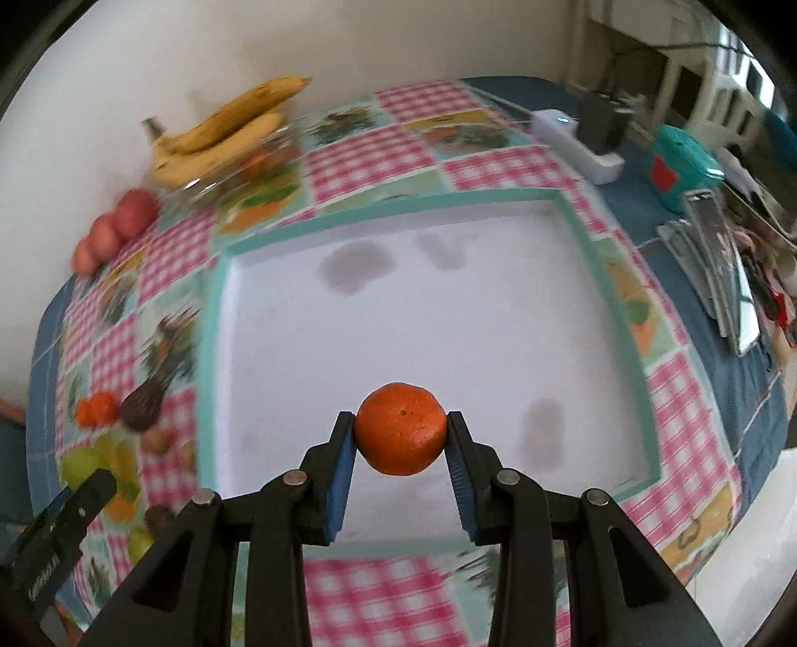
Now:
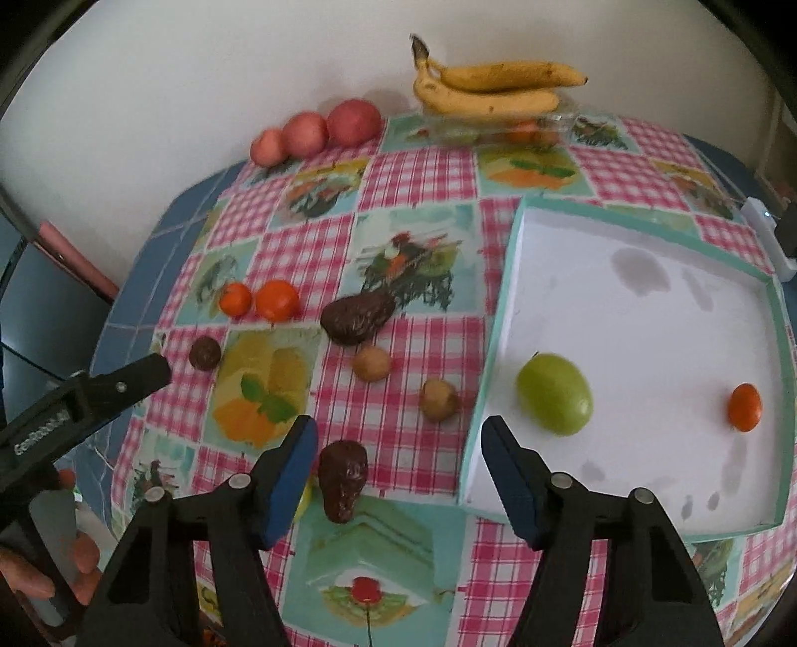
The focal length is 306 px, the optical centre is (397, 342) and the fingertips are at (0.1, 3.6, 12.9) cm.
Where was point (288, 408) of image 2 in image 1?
[134, 490]
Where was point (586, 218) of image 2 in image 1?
[284, 240]
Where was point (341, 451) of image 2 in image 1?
[160, 510]
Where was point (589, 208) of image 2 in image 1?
[294, 226]
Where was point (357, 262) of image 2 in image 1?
[141, 356]
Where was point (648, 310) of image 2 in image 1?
[363, 306]
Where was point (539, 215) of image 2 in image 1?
[242, 259]
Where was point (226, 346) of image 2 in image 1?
[94, 452]
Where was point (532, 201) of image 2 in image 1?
[231, 249]
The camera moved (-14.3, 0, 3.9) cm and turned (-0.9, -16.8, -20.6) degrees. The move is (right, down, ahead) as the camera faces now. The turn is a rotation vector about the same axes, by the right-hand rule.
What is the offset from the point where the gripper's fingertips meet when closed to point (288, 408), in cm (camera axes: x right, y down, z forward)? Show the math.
In image 1: (134, 490)
Lens distortion: too large to triangulate
Depth ≈ 22.5 cm
Right of the camera ≈ -8.5 cm
Down from the camera ≈ 5.2 cm
Offset = (right, down, depth) - fingertips = (-8.5, 5.2, 22.5) - (0.1, 3.6, 12.9) = (-8.6, 1.6, 9.6) cm
Between the fingers? no
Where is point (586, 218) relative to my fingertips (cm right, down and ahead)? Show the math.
In image 1: (284, 240)
Lens distortion: too large to triangulate
Depth ≈ 20.3 cm
Right of the camera ≈ 15.6 cm
Down from the camera ≈ -10.3 cm
Offset = (right, down, depth) - fingertips = (15.6, -10.3, 20.3) - (0.1, 3.6, 12.9) = (15.5, -13.9, 7.4) cm
Between the fingers? no
